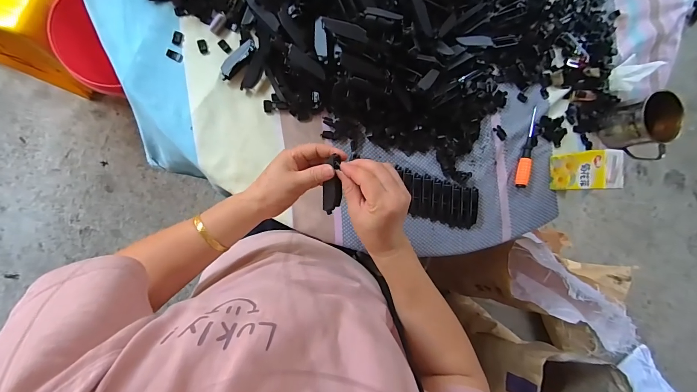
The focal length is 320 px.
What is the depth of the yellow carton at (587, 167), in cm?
56.7
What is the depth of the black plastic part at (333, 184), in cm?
39.2
